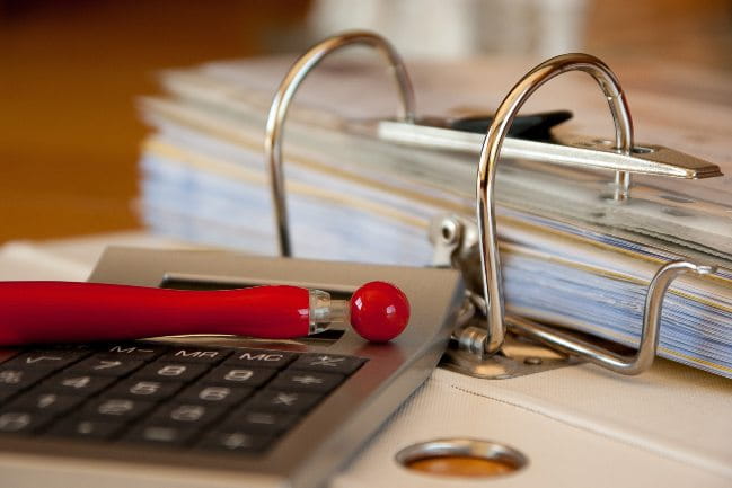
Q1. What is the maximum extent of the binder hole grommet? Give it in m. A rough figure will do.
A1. 0.03 m

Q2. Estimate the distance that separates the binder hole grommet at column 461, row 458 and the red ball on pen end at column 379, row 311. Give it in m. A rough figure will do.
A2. 0.04 m

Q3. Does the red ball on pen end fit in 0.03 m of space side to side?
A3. yes

